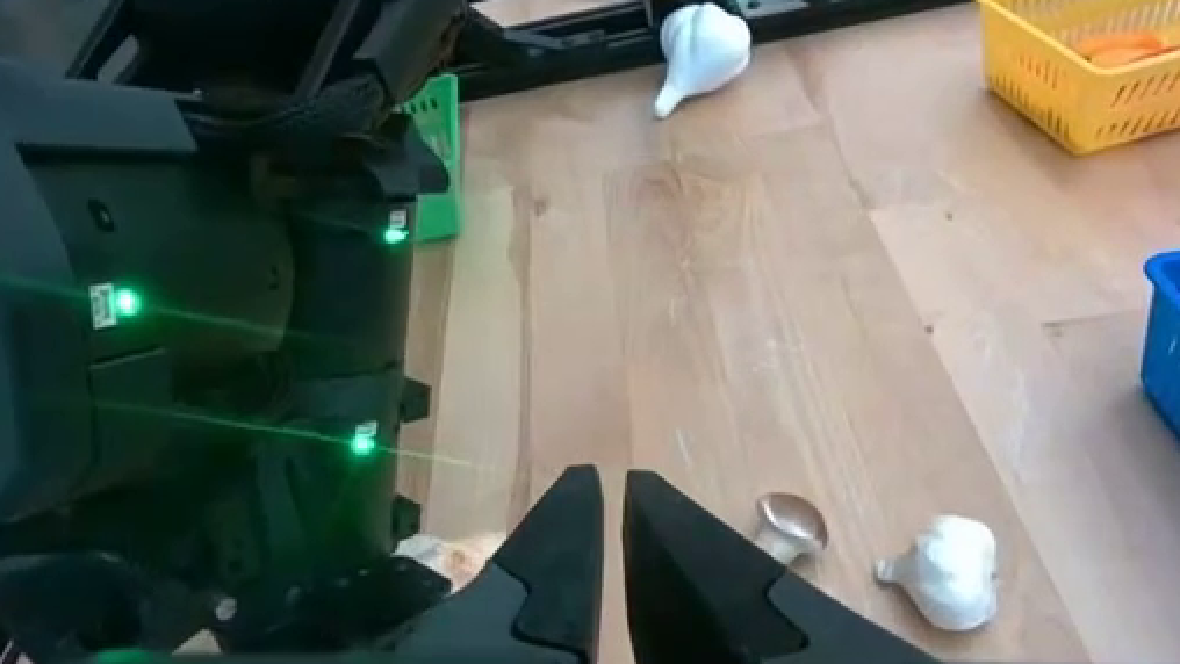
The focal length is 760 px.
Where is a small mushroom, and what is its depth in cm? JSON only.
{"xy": [793, 525], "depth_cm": 27.5}
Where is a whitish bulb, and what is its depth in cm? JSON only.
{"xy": [944, 572], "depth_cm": 24.4}
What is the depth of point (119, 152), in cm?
13.4
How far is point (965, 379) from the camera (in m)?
0.32
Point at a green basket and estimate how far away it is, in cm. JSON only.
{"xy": [442, 105], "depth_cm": 49.5}
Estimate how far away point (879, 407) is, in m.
0.32
